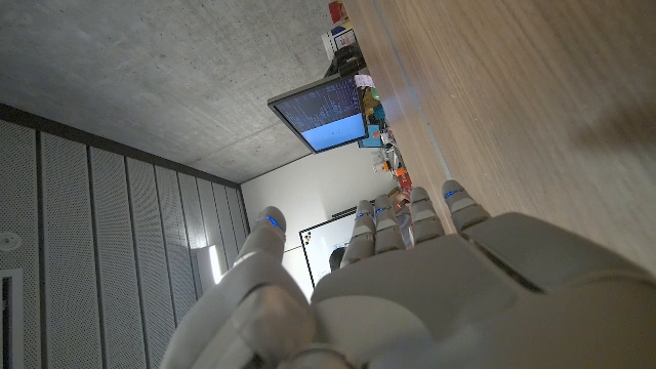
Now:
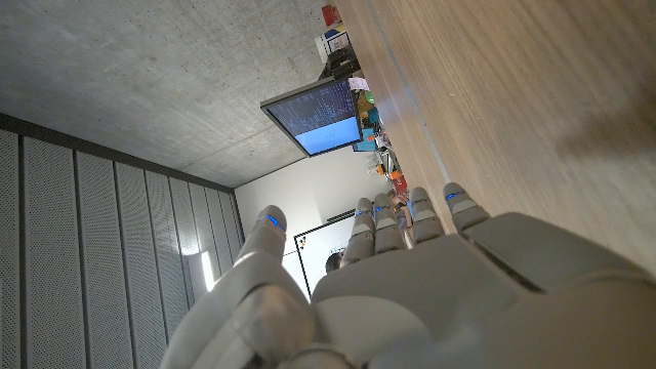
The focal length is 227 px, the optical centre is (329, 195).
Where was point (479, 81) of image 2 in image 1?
[477, 85]
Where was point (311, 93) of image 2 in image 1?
[317, 90]
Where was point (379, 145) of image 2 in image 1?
[385, 141]
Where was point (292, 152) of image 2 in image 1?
[298, 148]
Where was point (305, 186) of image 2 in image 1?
[311, 181]
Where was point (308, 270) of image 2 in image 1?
[313, 265]
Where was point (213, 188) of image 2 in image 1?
[220, 183]
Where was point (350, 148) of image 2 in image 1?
[355, 144]
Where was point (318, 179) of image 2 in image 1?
[323, 175]
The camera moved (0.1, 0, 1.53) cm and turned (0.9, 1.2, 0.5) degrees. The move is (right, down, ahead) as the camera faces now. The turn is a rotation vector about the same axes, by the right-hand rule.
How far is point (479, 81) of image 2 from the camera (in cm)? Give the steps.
Same point in image 1: (477, 85)
Lens distortion: small, but non-square pixels can throw off triangulation
Depth by eye: about 18.3 cm
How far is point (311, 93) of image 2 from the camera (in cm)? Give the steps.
Same point in image 1: (317, 90)
Lens distortion: small, but non-square pixels can throw off triangulation
Depth by eye: about 88.0 cm
